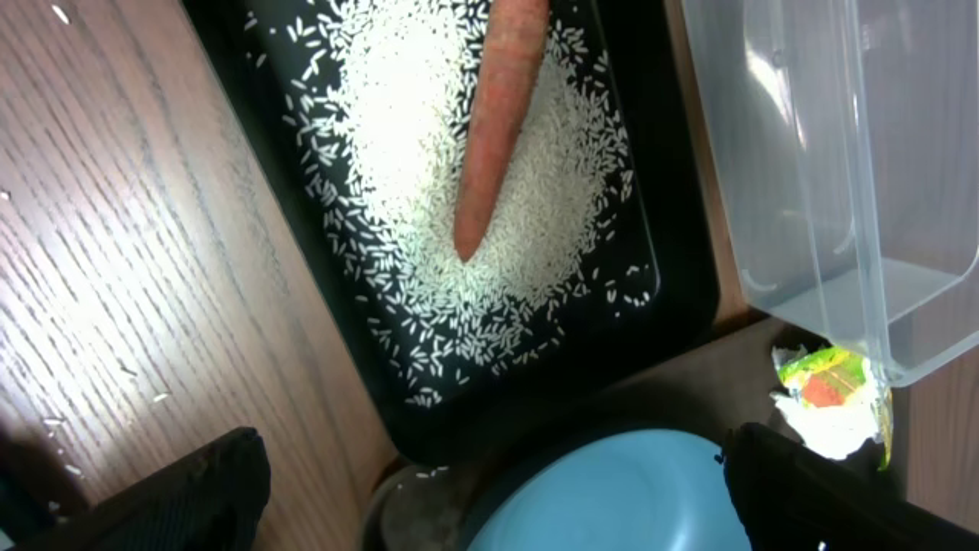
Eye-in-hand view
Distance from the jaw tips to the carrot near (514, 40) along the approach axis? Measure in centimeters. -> 16.7 cm
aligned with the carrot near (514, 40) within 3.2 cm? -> no
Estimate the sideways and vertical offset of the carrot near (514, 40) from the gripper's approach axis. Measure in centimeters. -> right: 1.0 cm; up: 7.0 cm
